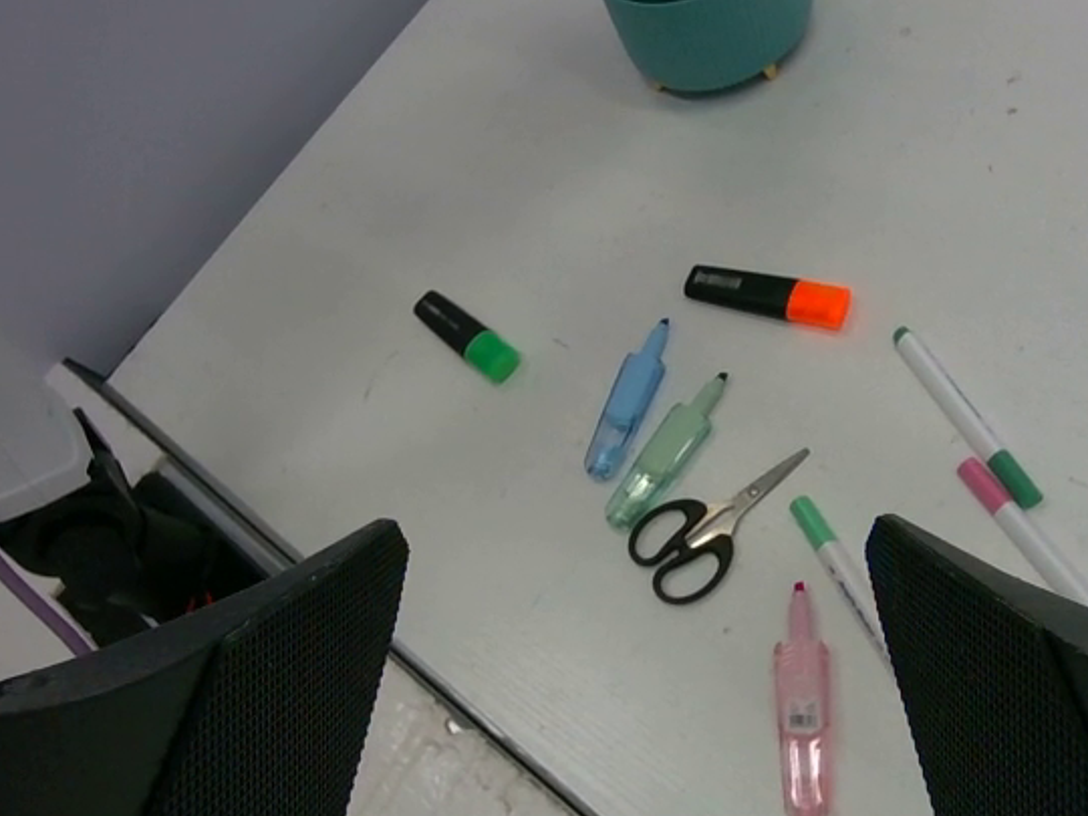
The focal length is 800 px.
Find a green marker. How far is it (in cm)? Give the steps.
Pixel: (682, 432)
Edges: (612, 525), (726, 374)
Apparent size = √((726 - 612)² + (525 - 374)²) = 189 px
Real size ≈ 11.4 cm
Depth = focal length · real size / apparent size = 800 · 11.4 / 189 = 48.3 cm
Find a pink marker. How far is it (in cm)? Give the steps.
Pixel: (802, 692)
Edges: (778, 705), (828, 703)
Apparent size = √((828 - 778)² + (705 - 703)²) = 50 px
Real size ≈ 2.4 cm
Depth = focal length · real size / apparent size = 800 · 2.4 / 50 = 38.4 cm
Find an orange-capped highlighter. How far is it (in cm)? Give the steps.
Pixel: (784, 299)
Edges: (687, 282), (848, 309)
Apparent size = √((848 - 687)² + (309 - 282)²) = 163 px
Real size ≈ 10.5 cm
Depth = focal length · real size / apparent size = 800 · 10.5 / 163 = 51.5 cm
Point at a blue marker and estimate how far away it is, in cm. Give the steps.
Pixel: (641, 371)
Edges: (592, 477), (666, 320)
Apparent size = √((666 - 592)² + (477 - 320)²) = 174 px
Real size ≈ 11.3 cm
Depth = focal length · real size / apparent size = 800 · 11.3 / 174 = 52.0 cm
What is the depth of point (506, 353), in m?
0.533
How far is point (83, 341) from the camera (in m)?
0.710
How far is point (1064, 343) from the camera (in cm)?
42.9
